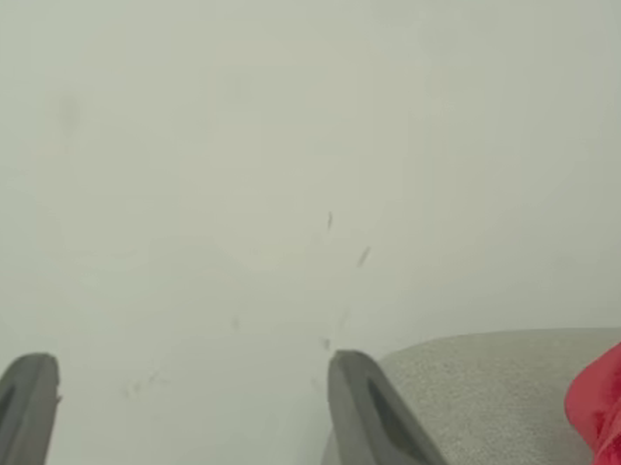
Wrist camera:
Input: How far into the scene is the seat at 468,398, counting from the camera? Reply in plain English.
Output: Roughly 44.4 cm.
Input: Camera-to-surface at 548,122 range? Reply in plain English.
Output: About 62.9 cm.
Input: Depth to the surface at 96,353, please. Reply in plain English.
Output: About 67.3 cm.
